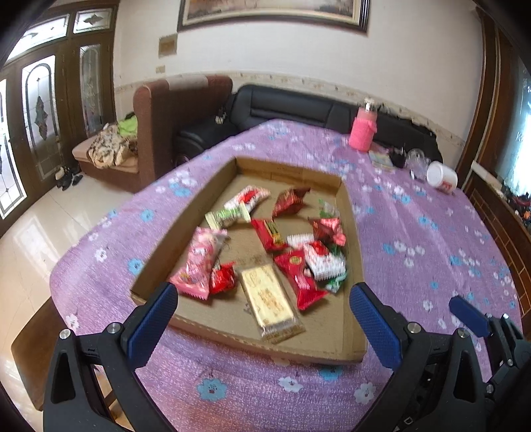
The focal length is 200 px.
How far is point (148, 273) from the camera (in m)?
0.170
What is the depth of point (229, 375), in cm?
12.9
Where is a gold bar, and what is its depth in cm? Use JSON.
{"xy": [268, 299], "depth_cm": 18.6}
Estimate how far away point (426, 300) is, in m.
0.204
